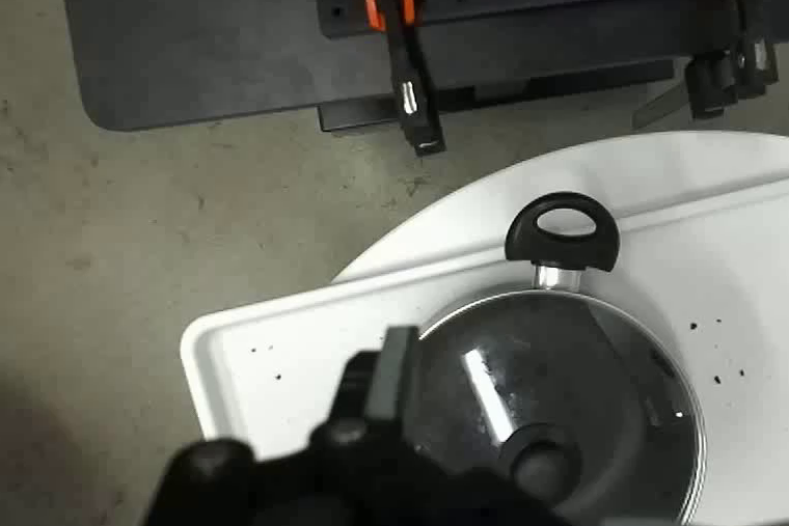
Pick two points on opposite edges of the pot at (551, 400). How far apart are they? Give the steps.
Physical span ~ 19.6 cm
Edges: (456, 306), (698, 409)
Apparent span = sqrt((698 - 456)**2 + (409 - 306)**2) = 263 px
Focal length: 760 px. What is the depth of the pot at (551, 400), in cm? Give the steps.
Depth = focal length * physical span / apparent span = 760 * 19.6 / 263 = 56.6 cm
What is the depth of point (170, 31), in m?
0.53
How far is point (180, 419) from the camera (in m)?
1.67
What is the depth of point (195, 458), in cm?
10.7
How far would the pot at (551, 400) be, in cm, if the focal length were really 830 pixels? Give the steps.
Depth = focal length * physical span / apparent span = 830 * 19.6 / 263 = 61.9 cm
